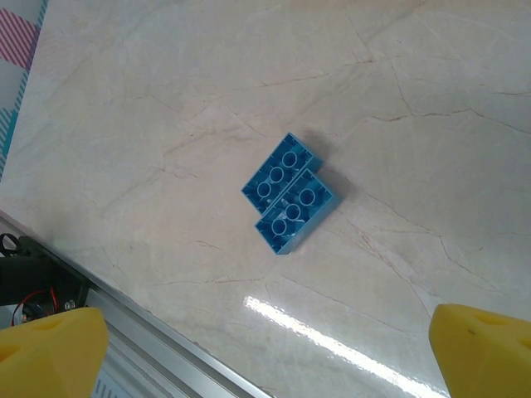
Prompt: How far am I from the blue brick near x=309, y=201, measured at the fingertips?
Response: Estimated at 16.5 cm.

